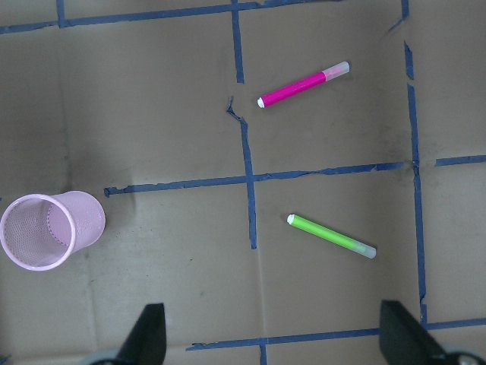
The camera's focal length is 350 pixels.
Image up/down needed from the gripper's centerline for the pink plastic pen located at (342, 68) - up
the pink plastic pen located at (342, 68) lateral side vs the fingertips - right
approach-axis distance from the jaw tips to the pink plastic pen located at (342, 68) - 13.5 inches
